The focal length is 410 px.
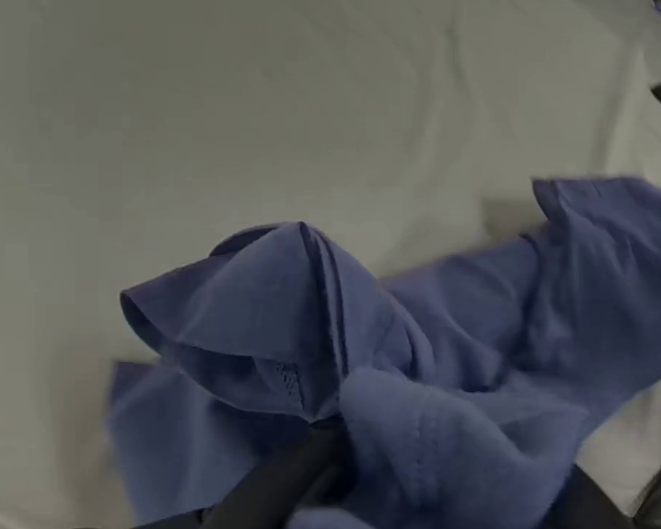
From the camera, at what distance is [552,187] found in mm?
211

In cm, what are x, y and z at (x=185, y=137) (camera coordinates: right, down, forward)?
(-11.6, -9.5, 30.5)

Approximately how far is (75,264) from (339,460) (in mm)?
232

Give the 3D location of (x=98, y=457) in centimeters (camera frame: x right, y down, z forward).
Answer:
(-12.4, 9.9, 18.3)

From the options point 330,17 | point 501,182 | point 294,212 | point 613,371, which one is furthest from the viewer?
point 330,17

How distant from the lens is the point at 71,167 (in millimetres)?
286

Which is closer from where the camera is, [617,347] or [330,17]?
[617,347]

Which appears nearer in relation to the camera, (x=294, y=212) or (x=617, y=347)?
(x=617, y=347)

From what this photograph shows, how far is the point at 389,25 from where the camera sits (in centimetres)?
42.6

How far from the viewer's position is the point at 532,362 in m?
0.181

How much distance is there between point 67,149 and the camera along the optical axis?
0.297 m

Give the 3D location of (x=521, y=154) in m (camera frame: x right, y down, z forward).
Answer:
(0.160, -0.094, 0.317)

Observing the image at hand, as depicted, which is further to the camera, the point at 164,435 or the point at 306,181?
the point at 306,181

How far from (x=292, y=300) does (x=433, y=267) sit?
12.3cm

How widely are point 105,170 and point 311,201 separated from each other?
162mm

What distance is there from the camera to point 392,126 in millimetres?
324

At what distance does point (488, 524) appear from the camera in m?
0.063

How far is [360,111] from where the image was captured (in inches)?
13.08

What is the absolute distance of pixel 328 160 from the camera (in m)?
0.298

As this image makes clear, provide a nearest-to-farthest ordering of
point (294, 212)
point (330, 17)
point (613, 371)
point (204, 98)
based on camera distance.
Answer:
point (613, 371)
point (294, 212)
point (204, 98)
point (330, 17)

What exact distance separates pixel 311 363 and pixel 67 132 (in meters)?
0.324

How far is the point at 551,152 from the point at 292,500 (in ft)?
1.153

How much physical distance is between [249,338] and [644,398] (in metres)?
0.240
